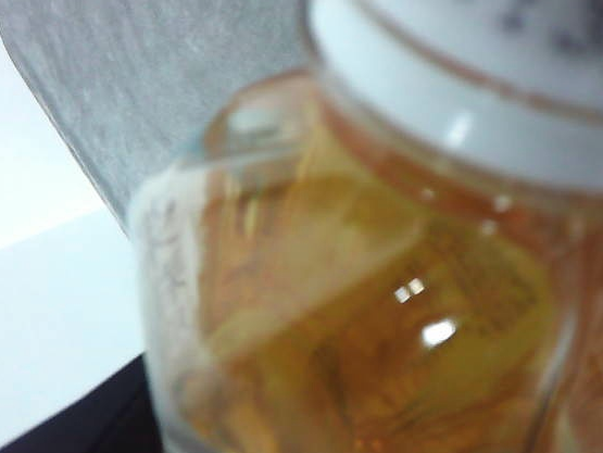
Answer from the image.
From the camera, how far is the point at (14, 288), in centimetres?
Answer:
approx. 83.3 centimetres
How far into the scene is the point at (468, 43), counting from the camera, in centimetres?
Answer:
approx. 17.9 centimetres
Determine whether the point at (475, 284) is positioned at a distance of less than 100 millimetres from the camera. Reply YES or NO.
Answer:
NO
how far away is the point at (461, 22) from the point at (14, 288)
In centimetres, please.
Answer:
approx. 86.7 centimetres
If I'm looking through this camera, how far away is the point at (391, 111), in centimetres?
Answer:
approx. 20.7 centimetres
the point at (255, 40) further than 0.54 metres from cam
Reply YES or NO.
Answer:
NO
